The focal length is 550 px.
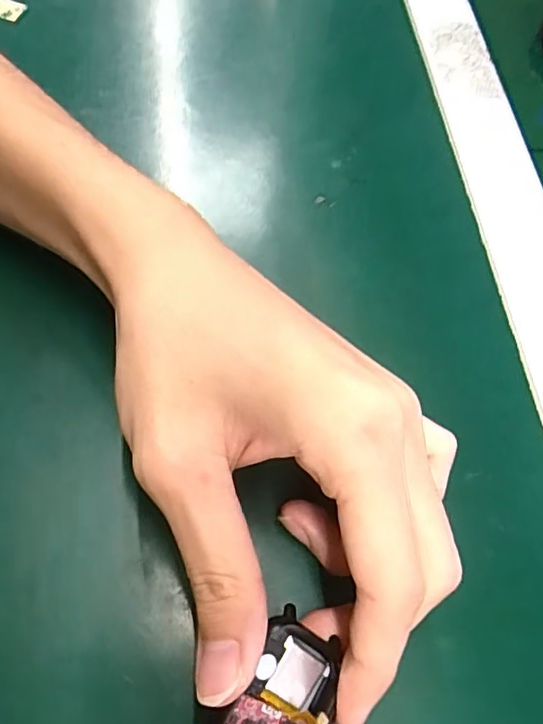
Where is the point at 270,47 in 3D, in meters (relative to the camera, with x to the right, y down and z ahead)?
(-0.002, -0.168, 0.324)

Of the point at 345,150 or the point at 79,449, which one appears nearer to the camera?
the point at 79,449

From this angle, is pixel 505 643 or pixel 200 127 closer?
pixel 505 643

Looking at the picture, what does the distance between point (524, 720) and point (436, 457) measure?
0.089 meters

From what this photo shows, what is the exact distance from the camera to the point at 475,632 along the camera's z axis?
7.23 inches

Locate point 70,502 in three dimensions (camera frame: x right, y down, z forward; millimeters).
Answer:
(-71, 50, 188)

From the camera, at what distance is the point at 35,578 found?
0.569 ft

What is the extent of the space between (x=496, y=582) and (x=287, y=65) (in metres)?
0.271

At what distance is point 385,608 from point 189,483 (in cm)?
6.2

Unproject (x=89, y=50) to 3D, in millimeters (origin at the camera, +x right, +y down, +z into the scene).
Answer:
(-97, -162, 308)

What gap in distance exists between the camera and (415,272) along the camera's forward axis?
0.870 feet

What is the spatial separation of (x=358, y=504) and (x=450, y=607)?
3.00 inches

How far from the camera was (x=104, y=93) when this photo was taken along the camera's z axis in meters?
0.291

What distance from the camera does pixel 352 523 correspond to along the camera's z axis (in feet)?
0.466

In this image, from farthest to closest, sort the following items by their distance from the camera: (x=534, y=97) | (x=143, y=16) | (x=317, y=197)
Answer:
(x=534, y=97), (x=143, y=16), (x=317, y=197)

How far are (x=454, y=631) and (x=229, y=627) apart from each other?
0.288 ft

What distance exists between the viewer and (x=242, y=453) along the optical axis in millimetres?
158

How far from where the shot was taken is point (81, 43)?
309mm

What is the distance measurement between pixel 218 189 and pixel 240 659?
21.3 centimetres

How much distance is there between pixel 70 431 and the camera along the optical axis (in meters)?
0.200

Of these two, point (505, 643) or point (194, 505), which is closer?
point (194, 505)

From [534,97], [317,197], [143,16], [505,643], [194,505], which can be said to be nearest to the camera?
[194,505]

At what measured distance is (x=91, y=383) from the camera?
0.675ft
